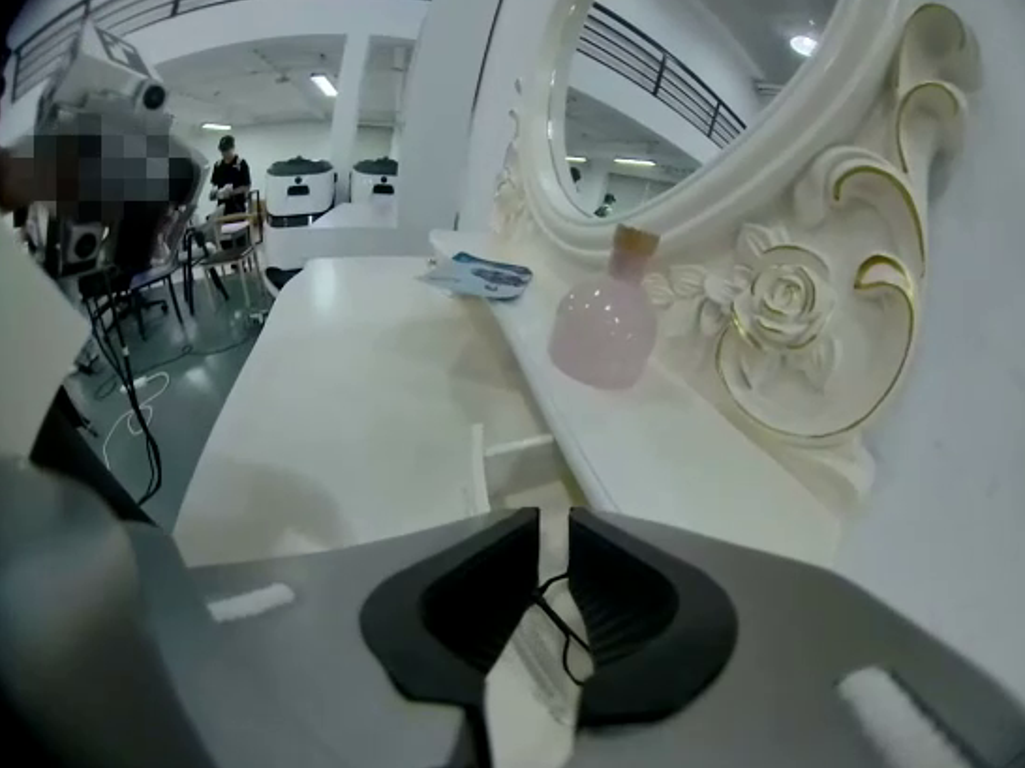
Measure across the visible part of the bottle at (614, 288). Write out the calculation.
True span ≈ 10.6 cm
Edges: (590, 384), (630, 227)
Apparent span = √((630 − 590)² + (384 − 227)²) = 162 px
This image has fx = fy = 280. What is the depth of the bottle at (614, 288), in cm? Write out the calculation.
Depth = focal length × true span / apparent span = 280 × 10.6 / 162 = 18.3 cm
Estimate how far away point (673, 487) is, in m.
0.14
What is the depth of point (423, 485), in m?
0.20
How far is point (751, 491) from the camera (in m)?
0.15
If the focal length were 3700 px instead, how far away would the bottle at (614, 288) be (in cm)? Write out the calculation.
Depth = focal length × true span / apparent span = 3700 × 10.6 / 162 = 242.1 cm
